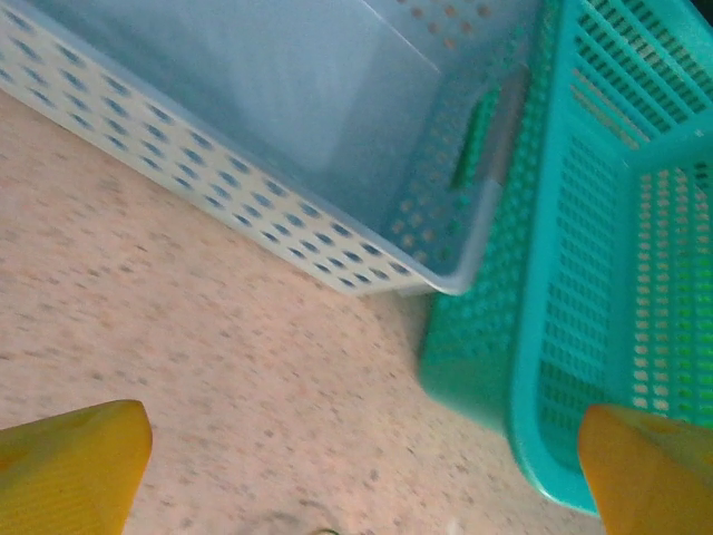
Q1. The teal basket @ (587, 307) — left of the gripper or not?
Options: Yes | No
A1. No

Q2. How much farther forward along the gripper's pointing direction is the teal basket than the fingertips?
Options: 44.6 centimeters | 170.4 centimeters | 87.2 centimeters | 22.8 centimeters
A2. 22.8 centimeters

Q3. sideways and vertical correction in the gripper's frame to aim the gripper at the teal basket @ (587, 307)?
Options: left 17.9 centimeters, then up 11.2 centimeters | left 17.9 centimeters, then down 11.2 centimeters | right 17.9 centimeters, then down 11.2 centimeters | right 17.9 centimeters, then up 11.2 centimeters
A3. right 17.9 centimeters, then down 11.2 centimeters

